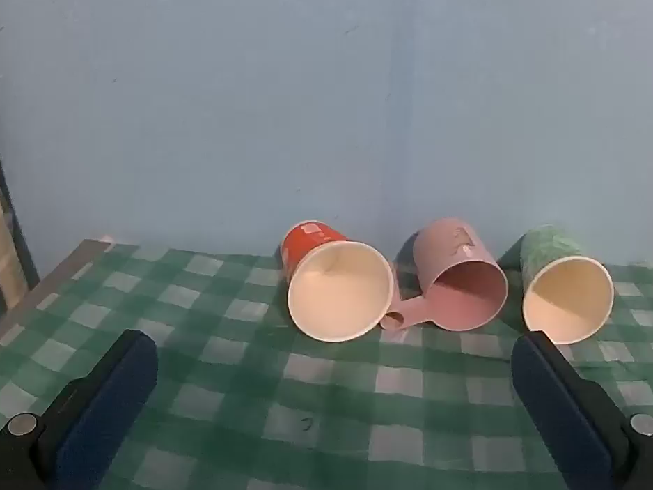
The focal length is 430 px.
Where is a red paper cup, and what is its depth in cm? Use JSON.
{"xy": [335, 289], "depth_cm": 36.7}
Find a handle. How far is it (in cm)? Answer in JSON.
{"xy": [411, 311], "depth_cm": 35.1}
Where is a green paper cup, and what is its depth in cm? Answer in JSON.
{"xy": [565, 289], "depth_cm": 37.1}
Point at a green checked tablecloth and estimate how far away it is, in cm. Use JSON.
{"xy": [335, 470], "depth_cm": 22.5}
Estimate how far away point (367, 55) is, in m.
0.382
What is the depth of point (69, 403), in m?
0.066
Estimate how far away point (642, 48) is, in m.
0.349
